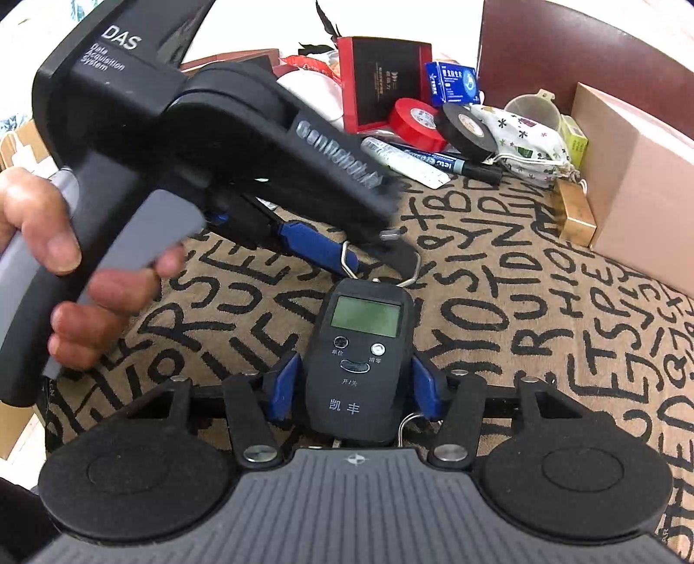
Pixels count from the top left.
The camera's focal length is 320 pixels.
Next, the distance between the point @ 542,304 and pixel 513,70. 40cm
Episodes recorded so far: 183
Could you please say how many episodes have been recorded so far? 183 episodes
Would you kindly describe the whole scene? A black handheld device with a small screen and buttons sits between the blue-tipped jaws of a gripper, on a brown cloth covered in black letters. On the left, a hand holds another black and grey gripper labelled DAS. Tape rolls, pens, a patterned pouch and several boxes are gathered towards the back.
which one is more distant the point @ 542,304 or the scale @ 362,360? The point @ 542,304
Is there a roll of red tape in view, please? Yes, there is a roll of red tape in view.
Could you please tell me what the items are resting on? A brown cloth with black lettering
